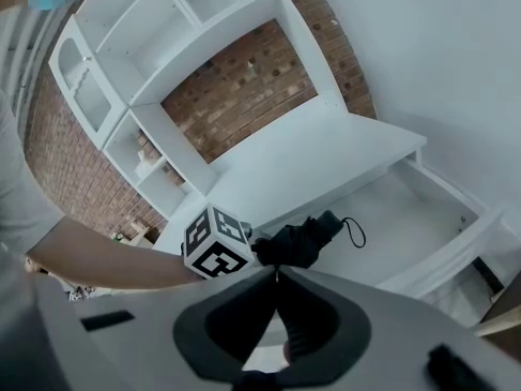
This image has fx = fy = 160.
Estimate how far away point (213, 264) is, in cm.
17.7
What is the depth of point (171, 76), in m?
0.532
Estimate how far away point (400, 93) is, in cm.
56.7
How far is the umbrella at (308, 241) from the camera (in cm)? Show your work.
Real span ~ 6.4 cm
Edges: (302, 224), (315, 261)
Span in the image = sqrt((315 - 302)**2 + (261 - 224)**2) = 39 px
Distance from the camera = focal length * real span / span in the image = 160 * 6.4 / 39 = 26.3 cm
